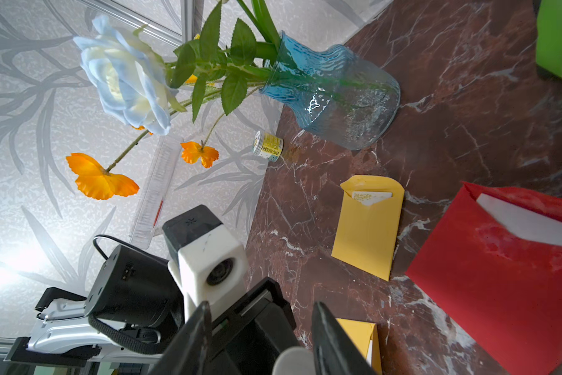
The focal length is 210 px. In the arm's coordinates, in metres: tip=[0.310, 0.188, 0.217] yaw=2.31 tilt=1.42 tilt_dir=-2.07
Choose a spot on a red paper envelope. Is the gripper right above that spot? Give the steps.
Red paper envelope: pixel (486, 285)
Going straight down, the gripper lands at: (516, 348)
Error right in the image ~ 0.007 m, ignoring height (the point only appears left of the landing spot because of the viewpoint)
Error up in the image ~ 0.041 m
Image right, in the arm's axes = (cos(yaw), sin(yaw)) = (cos(2.31), sin(2.31)) = (-0.674, 0.739)
Image up, in the arm's axes = (-sin(yaw), cos(yaw)) = (-0.739, -0.674)
Move = error right * image right + error up * image up = 0.007 * (-0.674, 0.739) + 0.041 * (-0.739, -0.674) = (-0.035, -0.022) m
New position = tip + move = (0.310, 0.188) + (-0.035, -0.022) = (0.275, 0.166) m
Length of the move = sqrt((-0.035)**2 + (-0.022)**2) = 0.041 m
Lined up (within 0.02 m)? 0.041 >= 0.02, so no
